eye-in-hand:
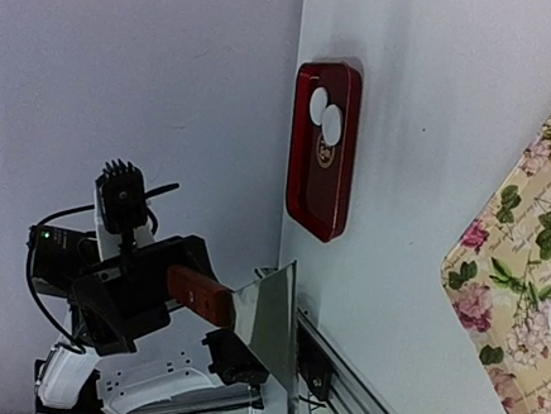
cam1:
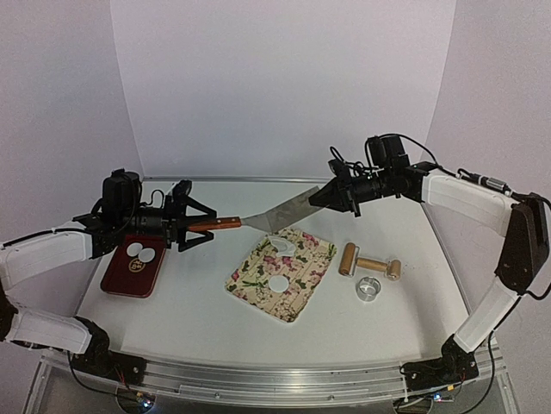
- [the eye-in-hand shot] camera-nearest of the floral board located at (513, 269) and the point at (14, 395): the floral board located at (513, 269)
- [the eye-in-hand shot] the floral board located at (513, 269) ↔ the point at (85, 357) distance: 467 millimetres
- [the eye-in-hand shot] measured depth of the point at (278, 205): 801 millimetres
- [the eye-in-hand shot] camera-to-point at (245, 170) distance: 756 millimetres
